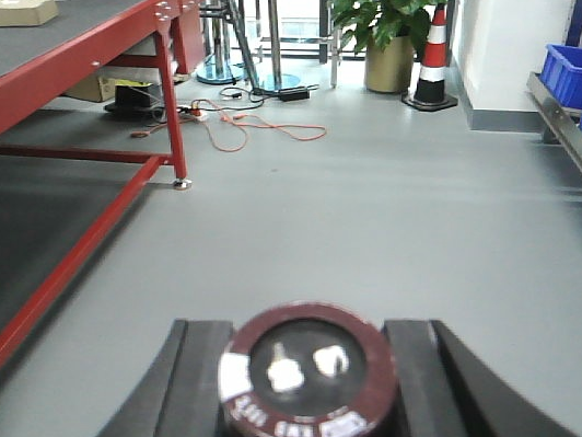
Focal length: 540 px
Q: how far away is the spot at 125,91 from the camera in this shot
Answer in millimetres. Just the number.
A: 2904
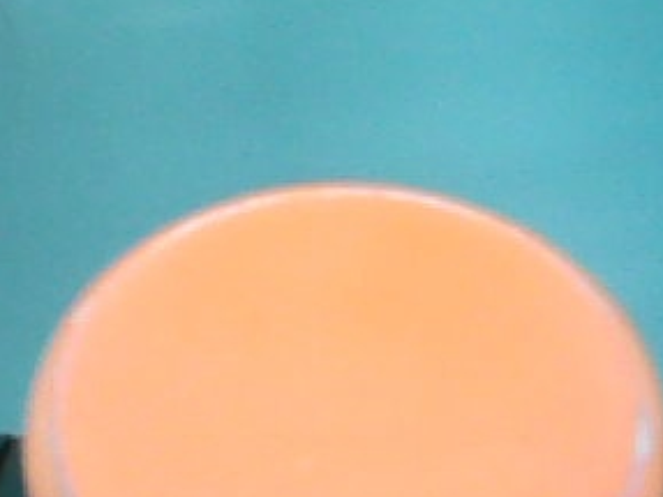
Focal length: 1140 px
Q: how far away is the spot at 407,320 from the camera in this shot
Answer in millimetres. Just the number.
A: 99
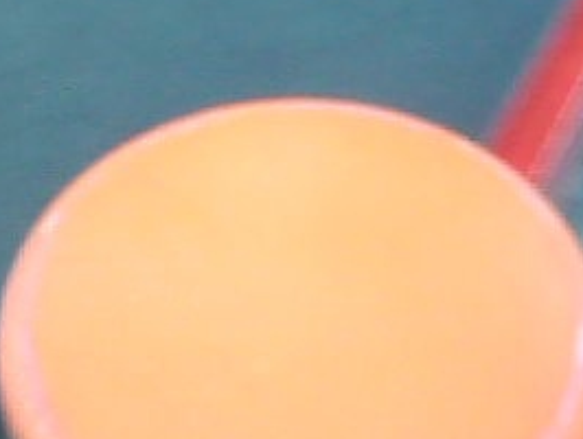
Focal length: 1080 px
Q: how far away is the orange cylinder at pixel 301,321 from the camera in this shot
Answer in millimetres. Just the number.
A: 89
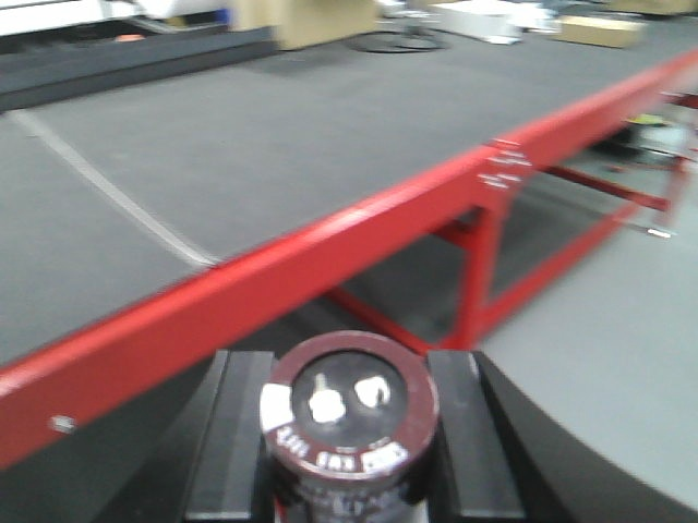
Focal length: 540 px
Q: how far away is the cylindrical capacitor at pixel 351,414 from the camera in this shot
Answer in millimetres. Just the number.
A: 94
